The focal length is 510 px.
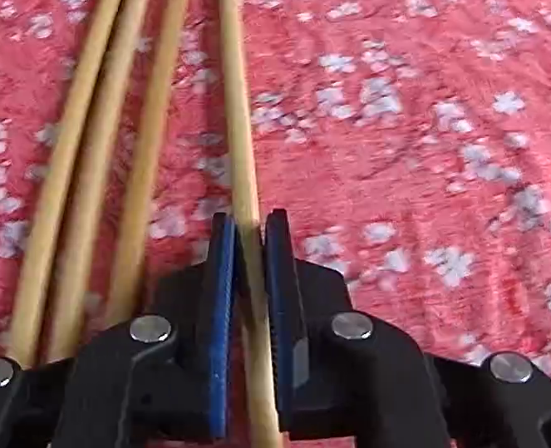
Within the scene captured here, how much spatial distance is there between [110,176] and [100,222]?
1.5cm

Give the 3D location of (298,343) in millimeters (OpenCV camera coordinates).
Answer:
(4, 20, 83)

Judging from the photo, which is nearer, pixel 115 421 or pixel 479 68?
pixel 115 421

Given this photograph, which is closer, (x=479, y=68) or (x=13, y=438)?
(x=13, y=438)

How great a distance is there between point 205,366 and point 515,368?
1.92 inches

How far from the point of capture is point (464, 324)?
0.412 ft

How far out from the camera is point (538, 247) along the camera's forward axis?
5.24 inches

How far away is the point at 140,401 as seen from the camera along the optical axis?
7.3cm

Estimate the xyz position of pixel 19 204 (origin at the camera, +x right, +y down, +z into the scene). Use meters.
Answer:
(-0.076, -0.003, 0.141)

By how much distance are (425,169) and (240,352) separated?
73mm

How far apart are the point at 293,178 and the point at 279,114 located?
23mm

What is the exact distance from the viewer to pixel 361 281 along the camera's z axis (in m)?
0.132

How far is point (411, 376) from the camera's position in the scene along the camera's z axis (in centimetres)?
7.4

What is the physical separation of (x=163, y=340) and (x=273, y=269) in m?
0.029

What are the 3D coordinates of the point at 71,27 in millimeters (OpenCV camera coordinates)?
(-77, -71, 171)

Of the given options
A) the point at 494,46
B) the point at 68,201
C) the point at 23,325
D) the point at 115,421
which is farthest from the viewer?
the point at 494,46

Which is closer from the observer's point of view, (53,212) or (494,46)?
(53,212)

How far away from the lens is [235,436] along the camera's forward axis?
0.115 metres

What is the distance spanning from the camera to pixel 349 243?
13.6 cm

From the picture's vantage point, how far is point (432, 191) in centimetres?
14.2

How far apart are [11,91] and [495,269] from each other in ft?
0.540

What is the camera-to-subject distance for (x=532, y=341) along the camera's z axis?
0.402 ft

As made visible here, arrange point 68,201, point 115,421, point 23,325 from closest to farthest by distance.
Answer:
point 115,421 < point 23,325 < point 68,201
